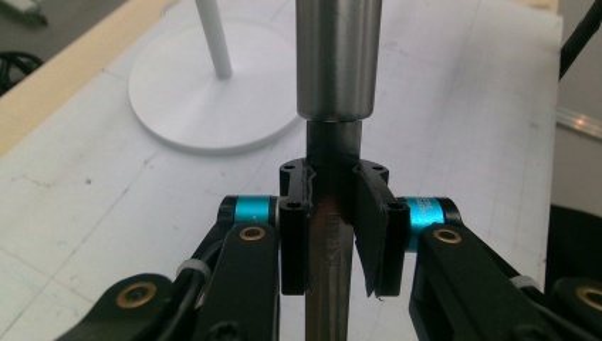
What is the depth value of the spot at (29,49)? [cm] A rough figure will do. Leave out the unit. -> 129
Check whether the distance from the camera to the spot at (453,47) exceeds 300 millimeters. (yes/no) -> Yes
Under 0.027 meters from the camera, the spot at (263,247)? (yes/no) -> No
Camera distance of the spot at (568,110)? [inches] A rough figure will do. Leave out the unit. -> 48
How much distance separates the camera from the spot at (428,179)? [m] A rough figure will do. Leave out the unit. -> 0.31
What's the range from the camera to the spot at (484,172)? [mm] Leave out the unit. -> 320
